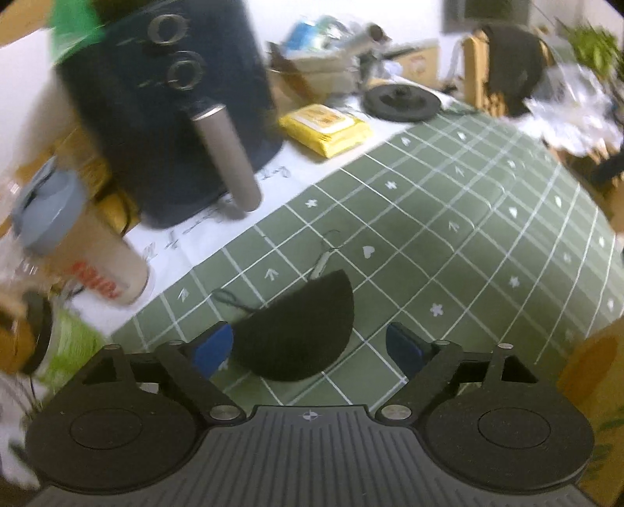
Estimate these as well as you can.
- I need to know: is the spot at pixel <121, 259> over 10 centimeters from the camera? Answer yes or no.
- Yes
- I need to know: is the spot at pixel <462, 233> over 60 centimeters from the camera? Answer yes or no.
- No
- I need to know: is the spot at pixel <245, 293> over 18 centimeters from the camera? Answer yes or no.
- Yes
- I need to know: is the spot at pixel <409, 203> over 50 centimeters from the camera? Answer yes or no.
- No
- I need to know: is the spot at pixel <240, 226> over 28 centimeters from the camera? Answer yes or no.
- Yes
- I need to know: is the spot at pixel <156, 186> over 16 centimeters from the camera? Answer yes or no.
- Yes
